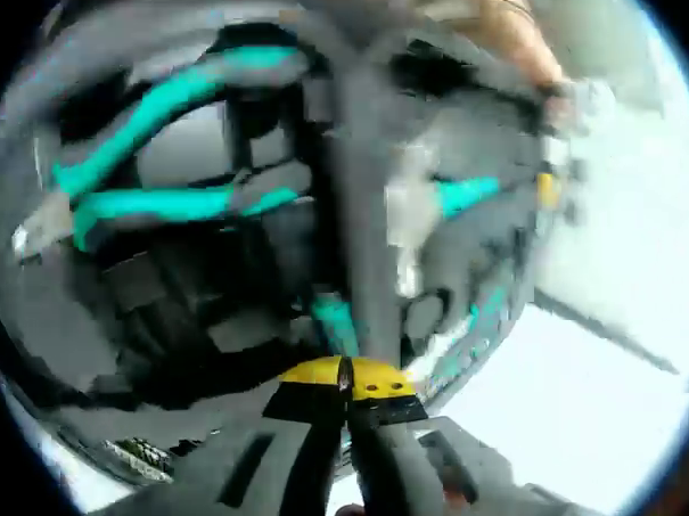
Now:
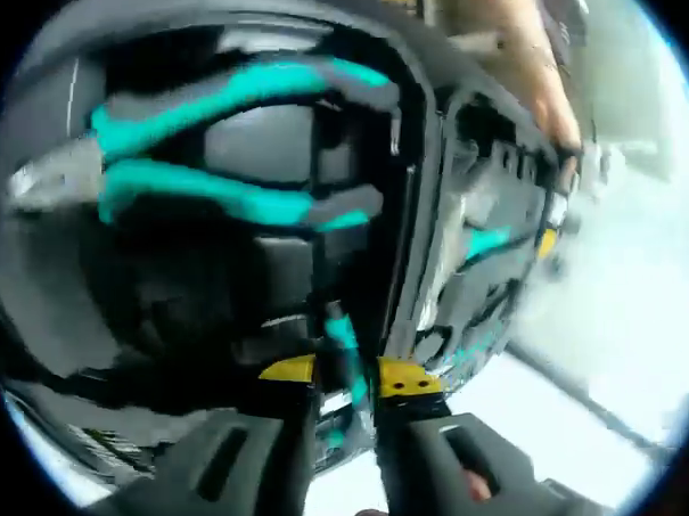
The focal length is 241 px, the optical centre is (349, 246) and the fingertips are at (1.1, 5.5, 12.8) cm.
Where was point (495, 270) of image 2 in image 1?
[489, 221]
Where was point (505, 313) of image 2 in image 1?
[517, 265]
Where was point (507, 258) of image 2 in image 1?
[500, 207]
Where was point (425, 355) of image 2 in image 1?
[427, 320]
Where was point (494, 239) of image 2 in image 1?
[477, 189]
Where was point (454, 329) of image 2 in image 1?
[453, 289]
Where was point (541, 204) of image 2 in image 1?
[530, 147]
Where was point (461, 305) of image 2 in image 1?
[454, 263]
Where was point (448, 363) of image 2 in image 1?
[463, 324]
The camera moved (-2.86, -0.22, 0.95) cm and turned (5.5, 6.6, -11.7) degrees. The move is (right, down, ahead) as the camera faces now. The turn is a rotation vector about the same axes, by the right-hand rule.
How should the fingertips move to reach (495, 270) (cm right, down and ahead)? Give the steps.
In image 1: (489, 221)
Lens distortion: too large to triangulate
Depth by eye ≈ 17.1 cm
Right of the camera ≈ 12.0 cm
Down from the camera ≈ 2.0 cm
From the fingertips = (right, down, depth) - fingertips = (12.0, 2.0, 17.1) - (1.1, 5.5, 12.8) = (10.9, -3.5, 4.3) cm
Between the fingers? no
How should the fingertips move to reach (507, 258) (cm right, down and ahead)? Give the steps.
In image 1: (500, 207)
Lens distortion: too large to triangulate
Depth by eye ≈ 17.9 cm
Right of the camera ≈ 13.8 cm
Down from the camera ≈ 1.0 cm
From the fingertips = (right, down, depth) - fingertips = (13.8, 1.0, 17.9) - (1.1, 5.5, 12.8) = (12.7, -4.5, 5.1) cm
Between the fingers? no
